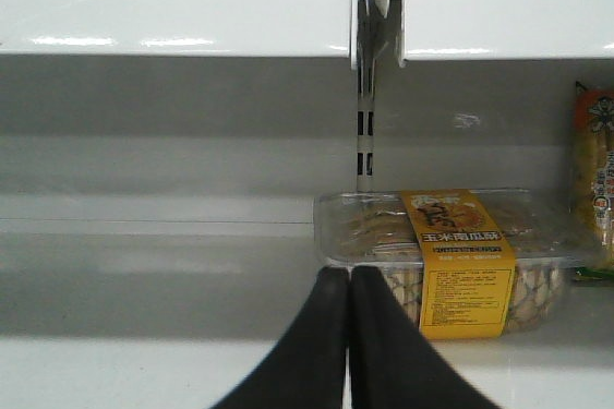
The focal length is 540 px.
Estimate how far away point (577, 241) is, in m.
0.456
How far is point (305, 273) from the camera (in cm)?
57.5
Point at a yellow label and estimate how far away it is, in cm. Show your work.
Position in the image: (469, 256)
Endpoints: (424, 267), (514, 254)
Size in pixels = sqrt((514 - 424)^2 + (267 - 254)^2) = 91 px
Real size ≈ 7.2 cm
Distance from the camera = focal length * real size / size in pixels = 540 * 7.2 / 91 = 42.7 cm
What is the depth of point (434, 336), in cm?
45.8
